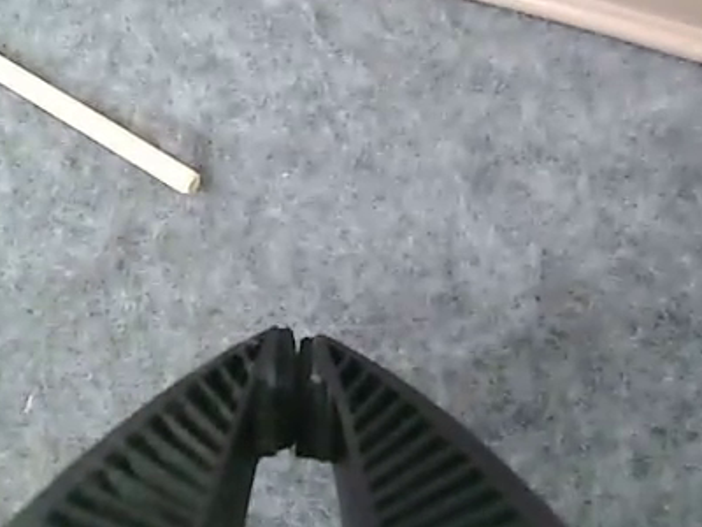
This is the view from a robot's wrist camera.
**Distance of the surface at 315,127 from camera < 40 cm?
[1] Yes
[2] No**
[1] Yes

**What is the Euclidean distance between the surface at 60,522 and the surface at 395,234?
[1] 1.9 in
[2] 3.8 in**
[2] 3.8 in

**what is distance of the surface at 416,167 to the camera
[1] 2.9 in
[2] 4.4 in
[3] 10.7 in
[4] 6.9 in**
[4] 6.9 in

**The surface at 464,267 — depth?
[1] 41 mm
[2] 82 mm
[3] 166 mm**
[3] 166 mm

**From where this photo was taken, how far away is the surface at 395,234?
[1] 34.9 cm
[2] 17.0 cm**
[2] 17.0 cm

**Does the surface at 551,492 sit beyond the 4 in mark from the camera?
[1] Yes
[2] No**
[1] Yes

